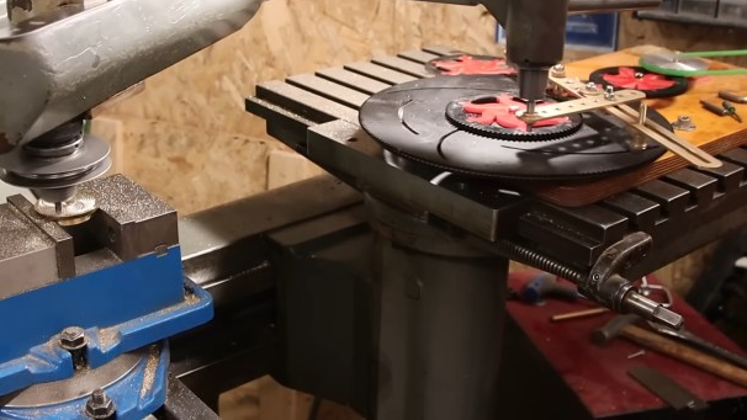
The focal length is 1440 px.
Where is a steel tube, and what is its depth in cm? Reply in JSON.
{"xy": [614, 0], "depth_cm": 131.1}
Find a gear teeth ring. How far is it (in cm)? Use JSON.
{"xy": [509, 133], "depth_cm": 145.4}
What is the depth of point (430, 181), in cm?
140.7
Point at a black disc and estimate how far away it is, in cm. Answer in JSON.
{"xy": [486, 154], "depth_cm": 141.3}
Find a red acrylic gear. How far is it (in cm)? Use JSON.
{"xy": [506, 113], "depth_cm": 150.7}
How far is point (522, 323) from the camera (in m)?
1.843
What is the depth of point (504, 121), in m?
1.488
